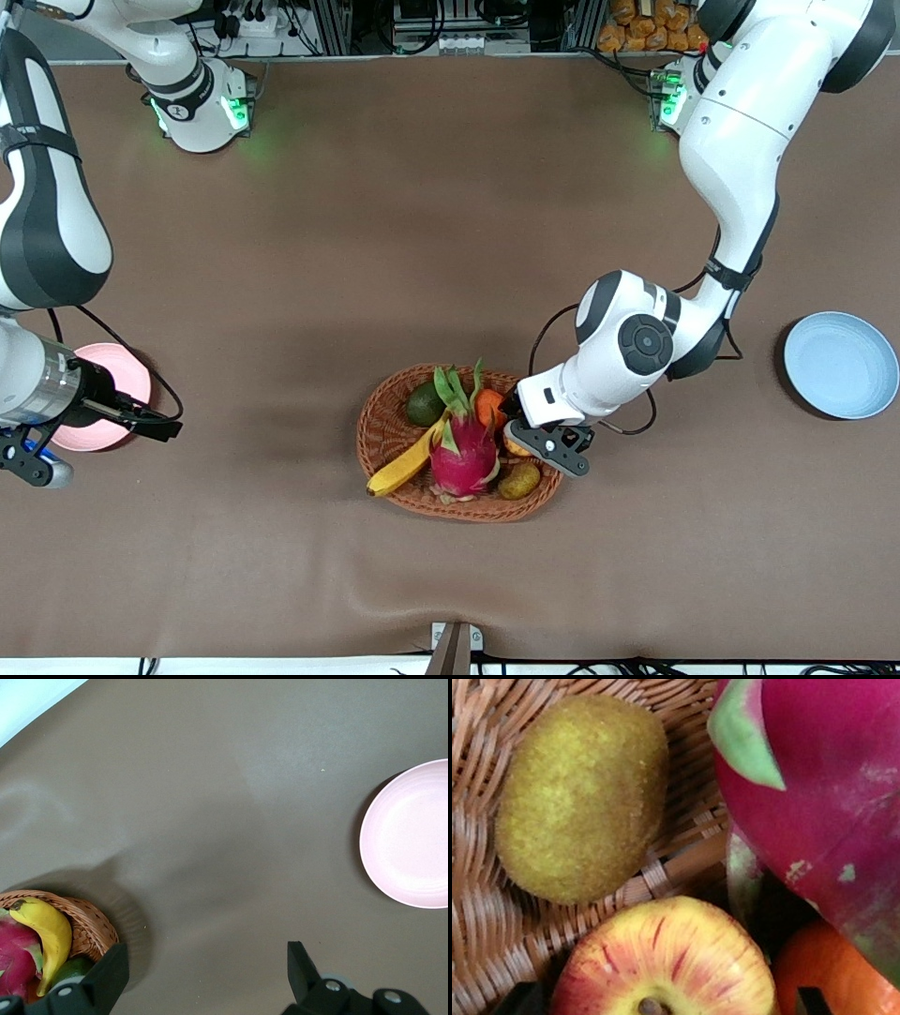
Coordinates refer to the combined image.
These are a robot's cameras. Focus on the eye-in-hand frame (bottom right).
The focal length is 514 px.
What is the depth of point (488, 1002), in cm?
15.5
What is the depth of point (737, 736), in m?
0.129
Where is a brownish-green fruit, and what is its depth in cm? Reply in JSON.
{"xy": [582, 798], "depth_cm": 14.7}
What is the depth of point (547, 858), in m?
0.150
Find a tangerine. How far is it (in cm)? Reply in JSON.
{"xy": [869, 1002], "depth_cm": 15.4}
